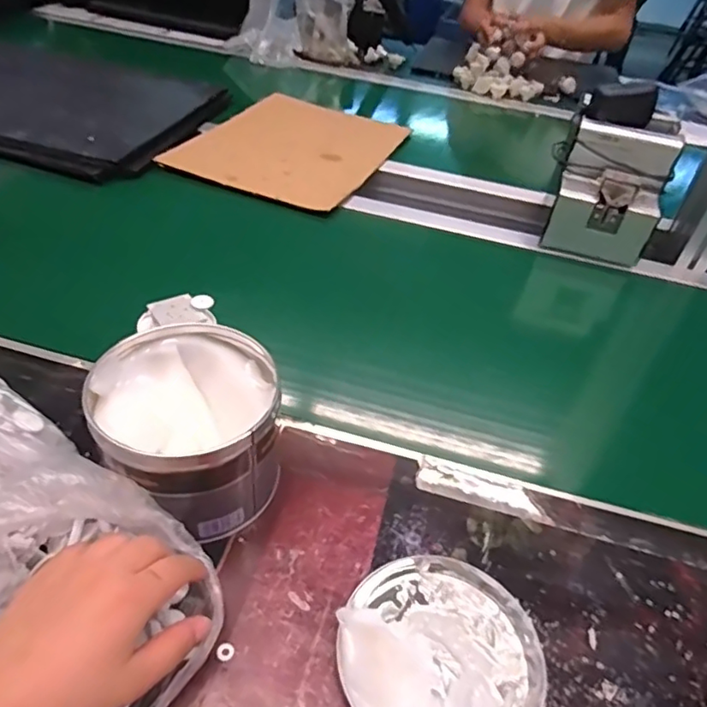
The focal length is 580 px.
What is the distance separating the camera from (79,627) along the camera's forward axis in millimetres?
273

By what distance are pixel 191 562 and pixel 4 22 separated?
145.9 cm

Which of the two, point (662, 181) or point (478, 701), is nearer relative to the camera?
point (478, 701)

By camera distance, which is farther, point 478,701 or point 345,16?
point 345,16

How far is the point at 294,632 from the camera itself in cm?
36.7

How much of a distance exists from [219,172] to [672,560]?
736mm

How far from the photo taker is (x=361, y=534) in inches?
16.79

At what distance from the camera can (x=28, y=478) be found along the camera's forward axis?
0.305 m

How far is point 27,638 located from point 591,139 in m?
0.763

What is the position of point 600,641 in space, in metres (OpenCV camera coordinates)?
(0.166, 0.194, 0.383)

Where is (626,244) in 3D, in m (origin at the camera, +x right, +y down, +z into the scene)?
(0.348, -0.138, 0.752)

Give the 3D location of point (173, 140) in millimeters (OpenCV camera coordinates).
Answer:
(-279, -327, 903)

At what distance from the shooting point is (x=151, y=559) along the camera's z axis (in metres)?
0.318

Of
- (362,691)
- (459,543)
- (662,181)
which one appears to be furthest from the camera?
(662,181)

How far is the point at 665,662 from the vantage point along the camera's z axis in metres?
0.377

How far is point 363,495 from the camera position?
0.452 meters

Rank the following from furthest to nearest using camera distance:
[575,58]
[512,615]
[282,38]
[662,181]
[575,58] > [282,38] > [662,181] > [512,615]

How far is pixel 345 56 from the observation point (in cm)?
129.2

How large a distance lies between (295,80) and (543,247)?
816 millimetres

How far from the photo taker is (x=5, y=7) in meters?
1.282

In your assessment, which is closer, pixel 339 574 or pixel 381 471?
pixel 339 574

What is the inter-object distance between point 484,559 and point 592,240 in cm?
49.7

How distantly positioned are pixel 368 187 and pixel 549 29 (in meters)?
0.833
